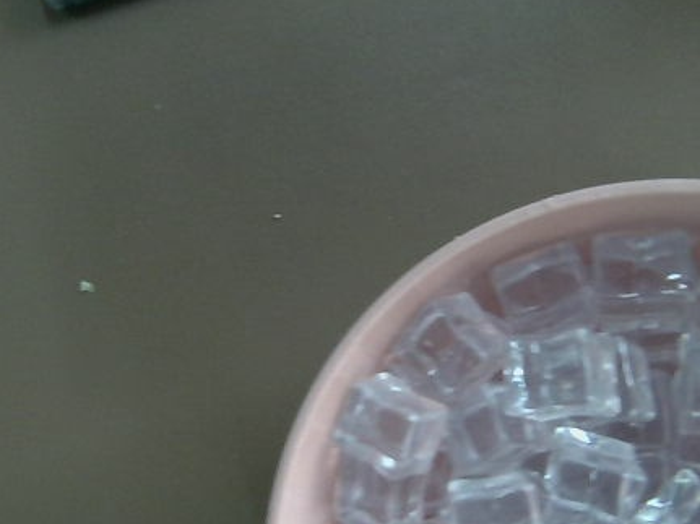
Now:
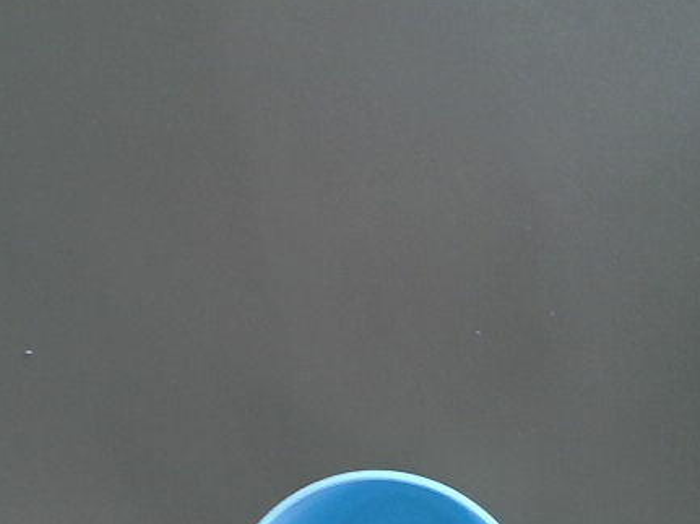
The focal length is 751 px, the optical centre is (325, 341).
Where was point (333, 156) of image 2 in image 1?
out of view
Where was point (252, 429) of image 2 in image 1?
out of view
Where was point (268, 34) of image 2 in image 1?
out of view
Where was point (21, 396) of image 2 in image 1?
out of view
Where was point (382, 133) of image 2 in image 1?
out of view
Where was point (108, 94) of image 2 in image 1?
out of view
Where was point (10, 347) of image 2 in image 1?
out of view
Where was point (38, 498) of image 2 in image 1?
out of view
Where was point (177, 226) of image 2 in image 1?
out of view
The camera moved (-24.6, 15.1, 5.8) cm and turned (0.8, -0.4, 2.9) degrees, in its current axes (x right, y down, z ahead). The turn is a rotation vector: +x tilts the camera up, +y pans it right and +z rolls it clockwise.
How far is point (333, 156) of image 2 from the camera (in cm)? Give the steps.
Match in image 1: out of view, so can't triangulate
Estimated depth ≈ 26.6 cm
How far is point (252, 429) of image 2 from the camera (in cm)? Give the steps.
Match in image 1: out of view, so can't triangulate
Estimated depth ≈ 26.5 cm
